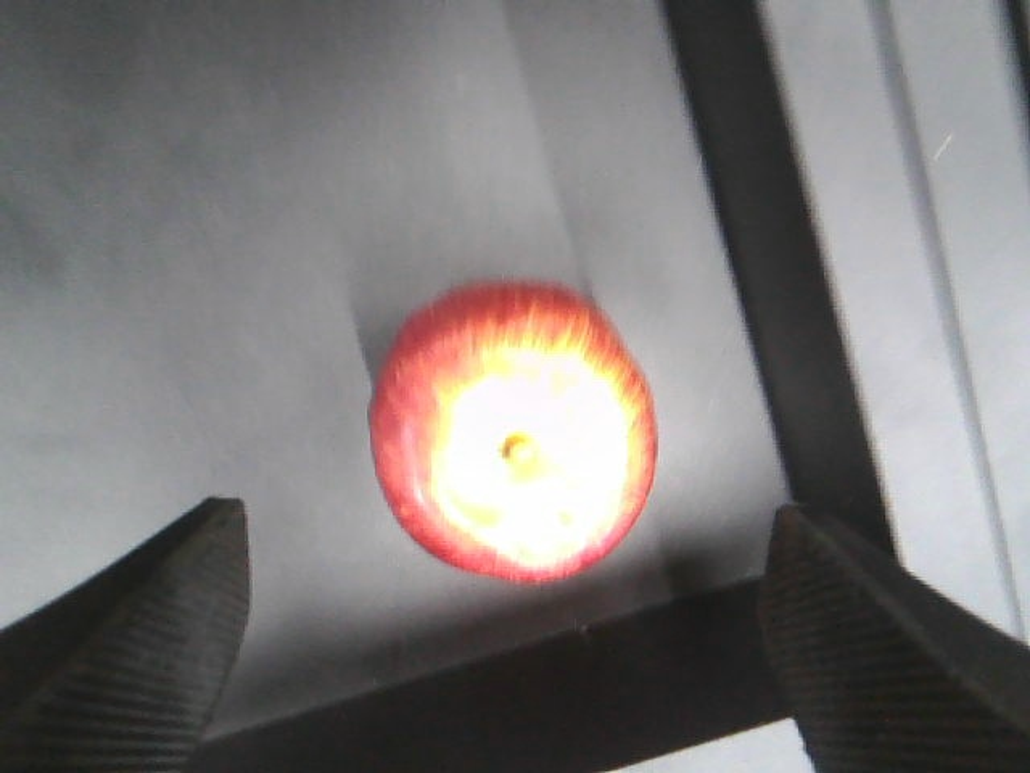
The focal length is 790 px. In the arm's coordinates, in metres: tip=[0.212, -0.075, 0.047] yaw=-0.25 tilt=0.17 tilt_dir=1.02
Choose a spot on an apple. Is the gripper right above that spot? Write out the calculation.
Apple: pixel (512, 409)
Where the gripper would land: (498, 426)
Gap right in the image ≈ 0.003 m
Gap up in the image ≈ 0.004 m
Image right, in the arm's axes = (cos(yaw), sin(yaw)) = (cos(-0.25), sin(-0.25)) = (0.969, -0.247)
Image up, in the arm's axes = (-sin(yaw), cos(yaw)) = (0.247, 0.969)
Move = gap right · image right + gap up · image up = 0.003 · (0.969, -0.247) + 0.004 · (0.247, 0.969) = (0.004, 0.003) m
New position = tip + move = (0.212, -0.075) + (0.004, 0.003) = (0.216, -0.072) m
Length of the move = √(0.004² + 0.003²) = 0.005 m
Lined up (within 0.02 m)? 0.005 < 0.02, so yes
